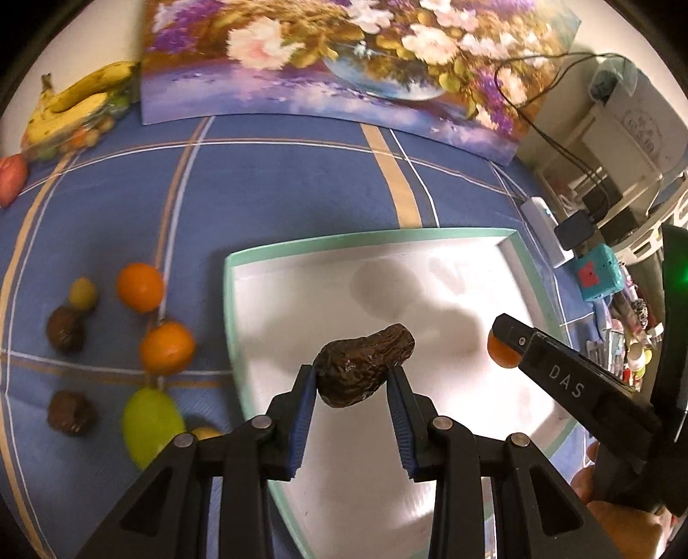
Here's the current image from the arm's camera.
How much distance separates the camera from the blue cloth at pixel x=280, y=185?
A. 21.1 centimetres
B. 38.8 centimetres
A. 21.1 centimetres
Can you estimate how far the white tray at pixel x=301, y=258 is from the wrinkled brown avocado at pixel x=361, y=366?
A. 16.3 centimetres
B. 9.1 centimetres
B. 9.1 centimetres
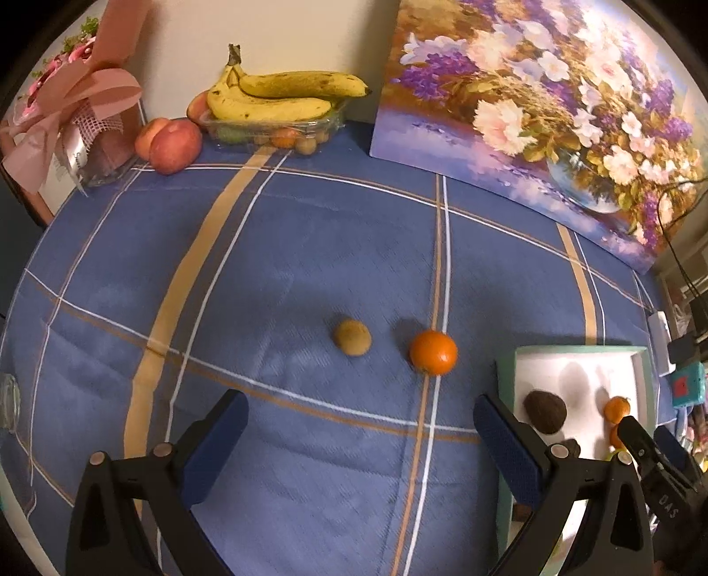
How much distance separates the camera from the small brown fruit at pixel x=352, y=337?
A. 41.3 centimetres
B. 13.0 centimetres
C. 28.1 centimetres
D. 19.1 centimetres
D. 19.1 centimetres
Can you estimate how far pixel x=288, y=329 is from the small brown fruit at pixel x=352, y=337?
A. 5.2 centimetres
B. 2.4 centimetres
A. 5.2 centimetres
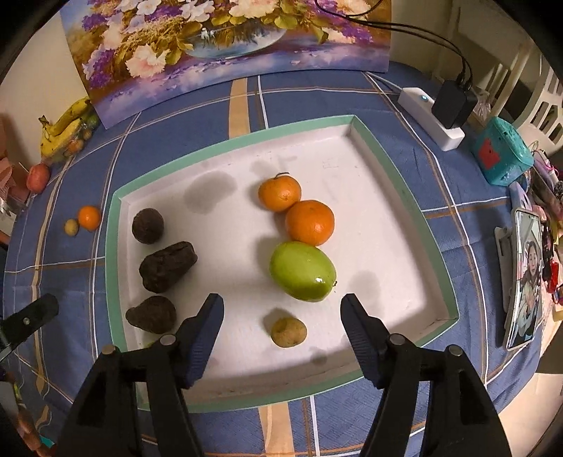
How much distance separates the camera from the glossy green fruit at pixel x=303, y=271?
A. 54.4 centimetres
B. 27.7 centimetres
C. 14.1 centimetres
C. 14.1 centimetres
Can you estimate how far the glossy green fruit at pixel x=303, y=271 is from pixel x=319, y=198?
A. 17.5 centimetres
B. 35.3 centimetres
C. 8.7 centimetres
C. 8.7 centimetres
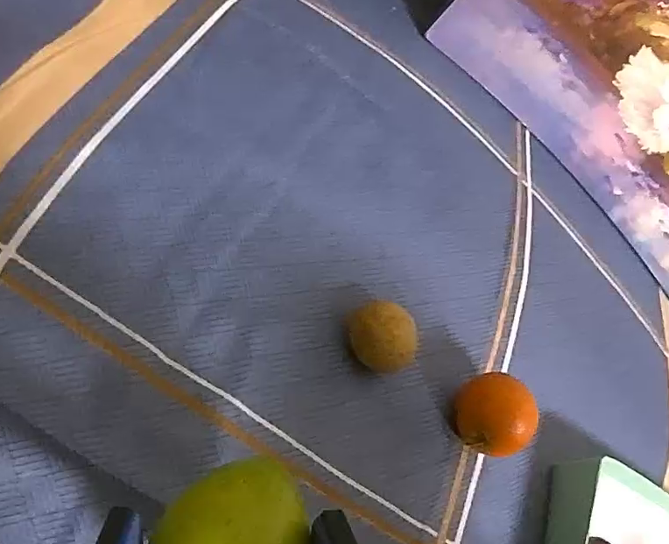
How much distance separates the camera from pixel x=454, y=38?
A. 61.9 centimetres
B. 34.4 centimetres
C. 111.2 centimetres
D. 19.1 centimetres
B. 34.4 centimetres
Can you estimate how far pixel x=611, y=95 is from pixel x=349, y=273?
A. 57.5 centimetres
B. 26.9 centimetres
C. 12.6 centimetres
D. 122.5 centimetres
B. 26.9 centimetres
